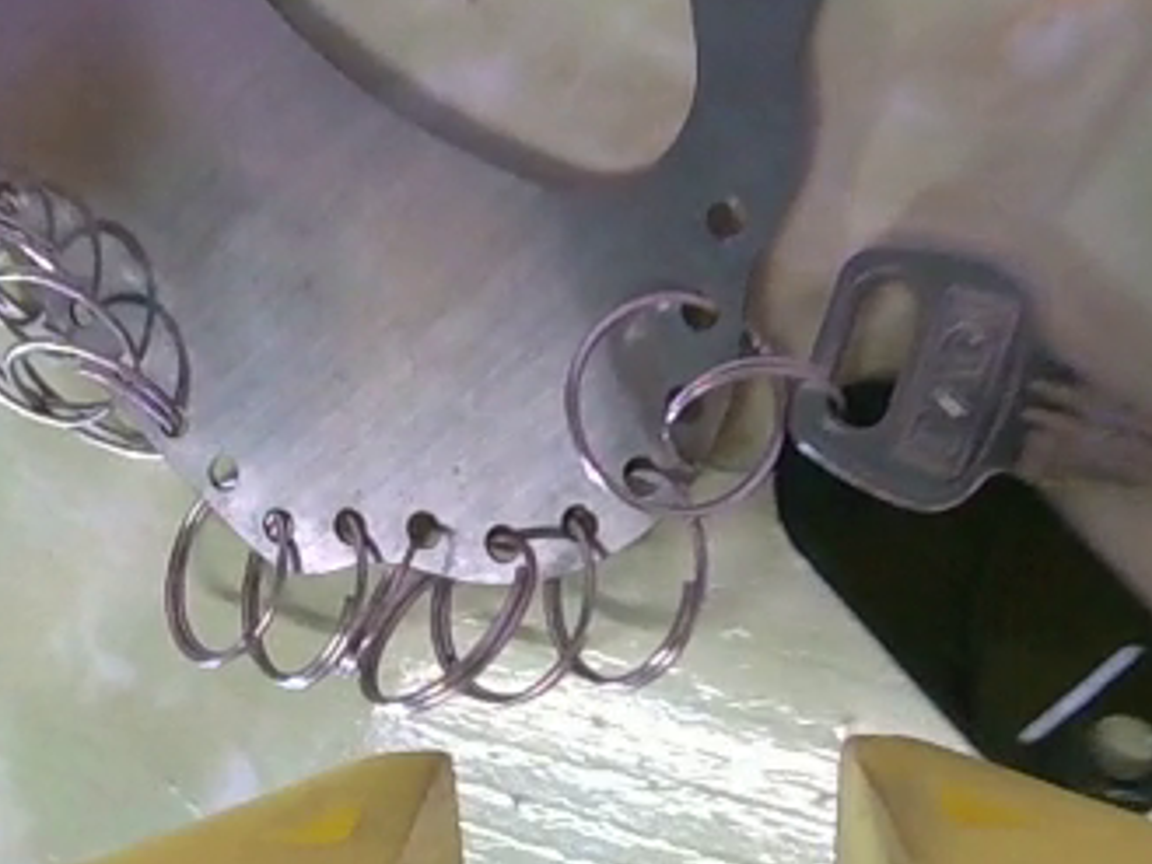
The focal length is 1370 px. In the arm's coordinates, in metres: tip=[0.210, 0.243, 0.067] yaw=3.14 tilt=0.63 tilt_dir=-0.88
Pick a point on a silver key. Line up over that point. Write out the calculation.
Silver key: at (936, 376)
Where the gripper would land: (856, 647)
Offset right in the image ~ 0.009 m
Offset up in the image ~ 0.028 m
Image right, in the arm's axes = (cos(yaw), sin(yaw)) = (cos(3.14), sin(3.14)) = (-1.000, 0.002)
Image up, in the arm's axes = (-sin(yaw), cos(yaw)) = (-0.002, -1.000)
Move = offset right * image right + offset up * image up = 0.009 * (-1.000, 0.002) + 0.028 * (-0.002, -1.000) = (-0.009, -0.028) m
Target = tip + move = (0.210, 0.243) + (-0.009, -0.028) = (0.201, 0.215) m
Distance to move = sqrt((-0.009)**2 + (-0.028)**2) = 0.029 m
Already lined up (within 0.02 m)? 0.029 >= 0.02, so no
